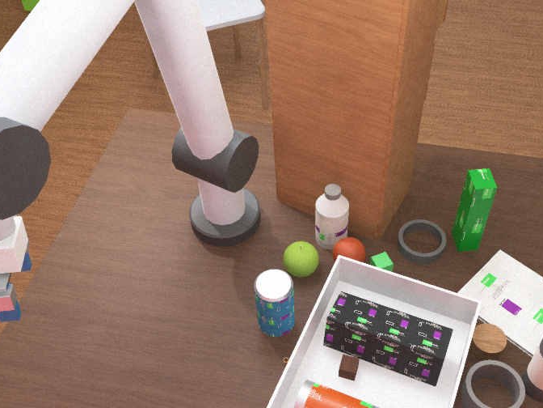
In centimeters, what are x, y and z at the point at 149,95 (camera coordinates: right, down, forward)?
(-52.1, -46.6, 278.8)

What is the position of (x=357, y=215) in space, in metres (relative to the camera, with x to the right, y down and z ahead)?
(0.168, 0.023, 1.259)

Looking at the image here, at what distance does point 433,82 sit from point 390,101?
1.846 meters

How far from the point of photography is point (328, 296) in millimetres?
1170

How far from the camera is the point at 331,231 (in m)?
1.233

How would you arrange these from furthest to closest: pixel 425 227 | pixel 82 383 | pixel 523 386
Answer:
pixel 425 227
pixel 82 383
pixel 523 386

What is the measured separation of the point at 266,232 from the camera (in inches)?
51.59

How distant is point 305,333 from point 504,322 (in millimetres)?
362

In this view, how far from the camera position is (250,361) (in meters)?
1.123

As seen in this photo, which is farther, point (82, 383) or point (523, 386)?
point (82, 383)

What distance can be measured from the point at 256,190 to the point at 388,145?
0.382 m

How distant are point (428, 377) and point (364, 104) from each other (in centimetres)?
45.7

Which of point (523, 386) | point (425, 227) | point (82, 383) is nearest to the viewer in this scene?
point (523, 386)

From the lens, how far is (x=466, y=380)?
1028mm

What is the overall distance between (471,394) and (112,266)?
70.0 cm

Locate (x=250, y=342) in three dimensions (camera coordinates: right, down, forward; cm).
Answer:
(-3.8, 24.5, 114.7)

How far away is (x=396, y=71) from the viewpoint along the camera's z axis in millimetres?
978

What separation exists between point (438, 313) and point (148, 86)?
1.995 m

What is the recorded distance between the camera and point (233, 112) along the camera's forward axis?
8.824 feet

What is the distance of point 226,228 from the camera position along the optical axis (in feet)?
4.189

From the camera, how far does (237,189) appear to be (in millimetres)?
1190
